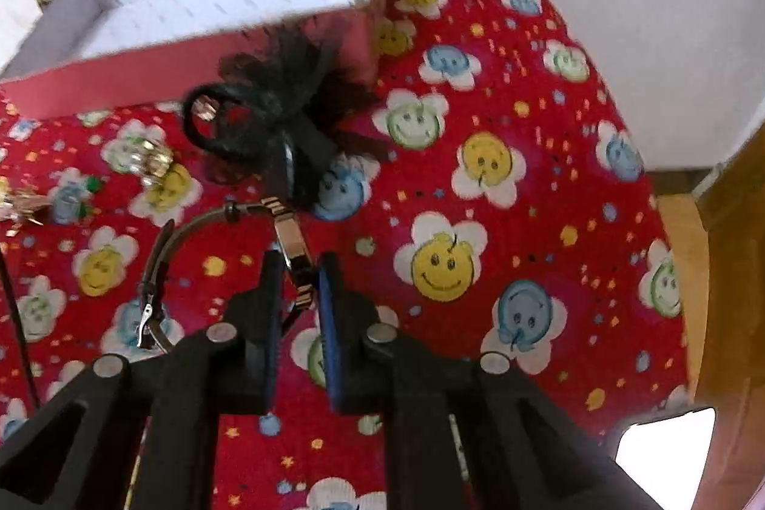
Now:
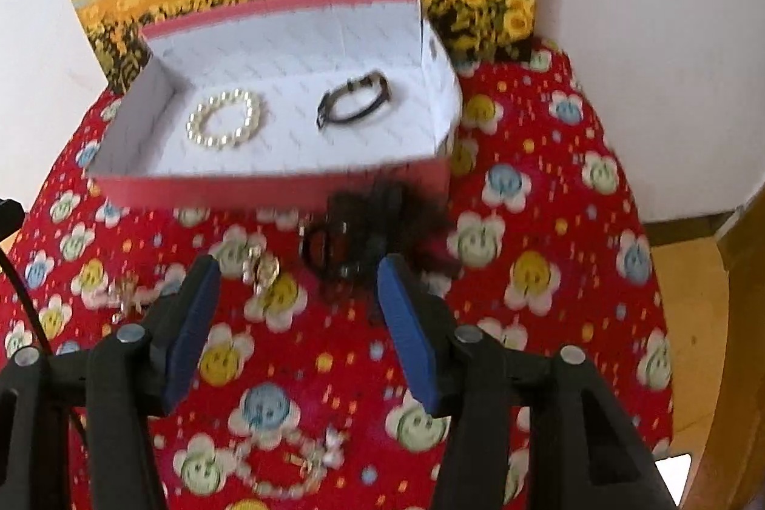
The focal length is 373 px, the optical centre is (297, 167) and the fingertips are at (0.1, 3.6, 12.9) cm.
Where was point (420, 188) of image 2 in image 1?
[328, 42]
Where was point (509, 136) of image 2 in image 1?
[454, 20]
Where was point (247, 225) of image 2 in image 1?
[146, 117]
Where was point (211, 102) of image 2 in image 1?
[133, 13]
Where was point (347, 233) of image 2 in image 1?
[238, 97]
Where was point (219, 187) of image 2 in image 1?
[117, 74]
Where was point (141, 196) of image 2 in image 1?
[44, 98]
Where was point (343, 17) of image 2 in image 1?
out of view
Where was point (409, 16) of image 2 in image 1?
out of view
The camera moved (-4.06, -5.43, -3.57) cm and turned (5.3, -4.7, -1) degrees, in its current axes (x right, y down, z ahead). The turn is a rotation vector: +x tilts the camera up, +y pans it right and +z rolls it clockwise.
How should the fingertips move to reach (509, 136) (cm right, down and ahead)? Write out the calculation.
In image 1: (454, 20)
Lens distortion: too large to triangulate
Depth by eye ~ 26.4 cm
Right of the camera ~ 17.1 cm
Down from the camera ~ -2.4 cm
Offset = (right, down, depth) - fingertips = (17.1, -2.4, 26.4) - (0.1, 3.6, 12.9) = (17.0, -6.0, 13.5) cm
If I closed now, would that point be between the fingertips? no
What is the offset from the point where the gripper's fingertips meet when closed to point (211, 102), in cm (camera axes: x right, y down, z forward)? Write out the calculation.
In image 1: (133, 13)
Lens distortion: too large to triangulate
Depth by eye ~ 36.0 cm
Right of the camera ~ -8.6 cm
Down from the camera ~ -6.4 cm
Offset = (right, down, depth) - fingertips = (-8.6, -6.4, 36.0) - (0.1, 3.6, 12.9) = (-8.7, -10.0, 23.1) cm
If I closed now, would that point be between the fingertips? no
